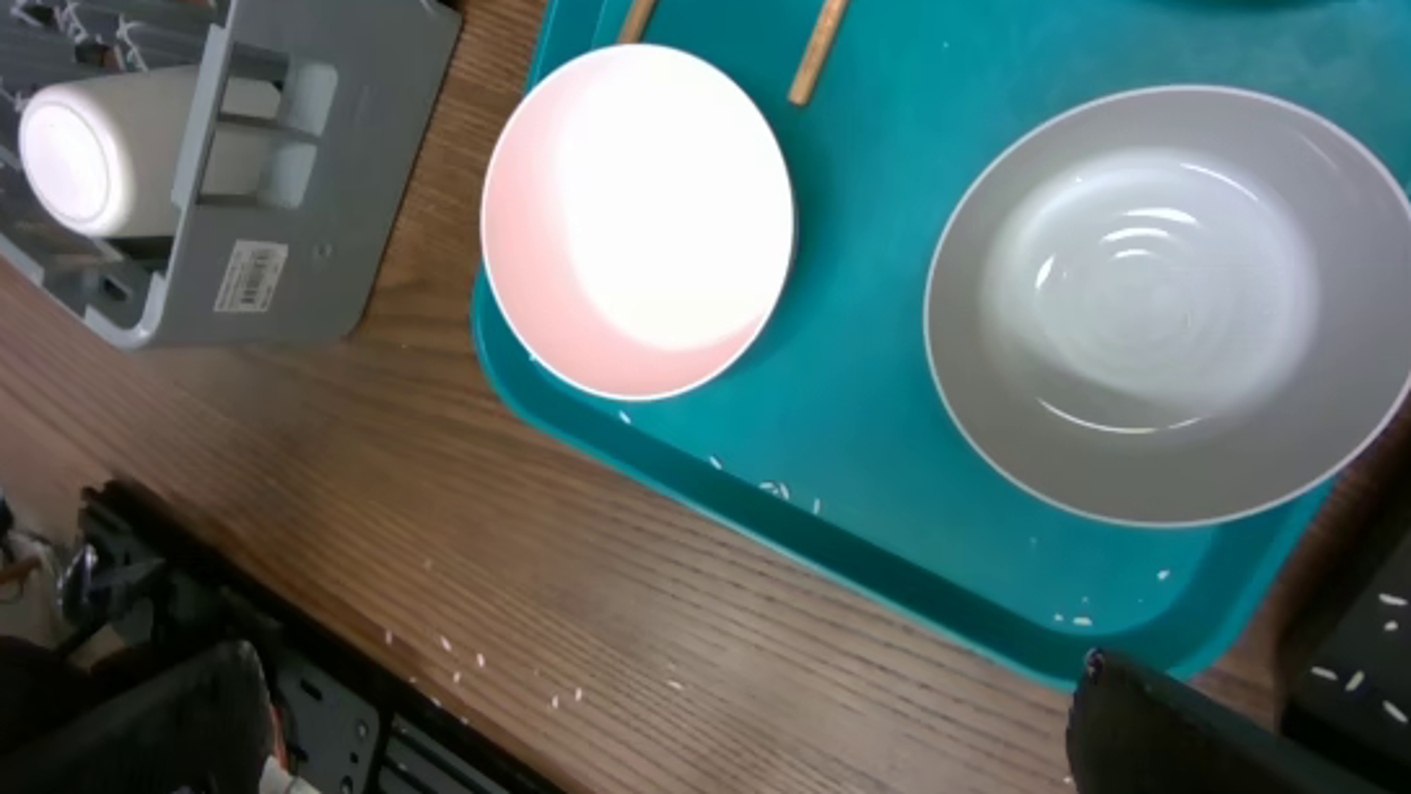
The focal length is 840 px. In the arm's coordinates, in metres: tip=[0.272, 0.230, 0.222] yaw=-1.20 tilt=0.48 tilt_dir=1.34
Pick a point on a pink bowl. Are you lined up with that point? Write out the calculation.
Pink bowl: at (639, 190)
Going straight down, the gripper lands at: (920, 385)
Offset right in the picture ≈ -0.102 m
Offset up in the picture ≈ 0.070 m
Picture right, in the arm's axes = (cos(yaw), sin(yaw)) = (cos(-1.20), sin(-1.20)) = (0.362, -0.932)
Picture up, in the arm's axes = (-sin(yaw), cos(yaw)) = (0.932, 0.362)
Move = offset right × picture right + offset up × picture up = -0.102 × (0.362, -0.932) + 0.070 × (0.932, 0.362) = (0.028, 0.120) m
New position = tip + move = (0.272, 0.230) + (0.028, 0.120) = (0.300, 0.350) m
Distance to move = √(0.028² + 0.120²) = 0.123 m
Lined up (within 0.02 m)? 0.123 ≥ 0.02, so no
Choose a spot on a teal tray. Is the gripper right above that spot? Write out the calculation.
Teal tray: at (1002, 24)
Going straight down, the gripper lands at: (920, 385)
Offset right in the picture ≈ 0.020 m
Offset up in the picture ≈ 0.121 m
Picture right, in the arm's axes = (cos(yaw), sin(yaw)) = (cos(-1.20), sin(-1.20)) = (0.362, -0.932)
Picture up, in the arm's axes = (-sin(yaw), cos(yaw)) = (0.932, 0.362)
Move = offset right × picture right + offset up × picture up = 0.020 × (0.362, -0.932) + 0.121 × (0.932, 0.362) = (0.120, 0.025) m
New position = tip + move = (0.272, 0.230) + (0.120, 0.025) = (0.392, 0.255) m
Distance to move = √(0.120² + 0.025²) = 0.123 m
Lined up (within 0.02 m)? 0.123 ≥ 0.02, so no
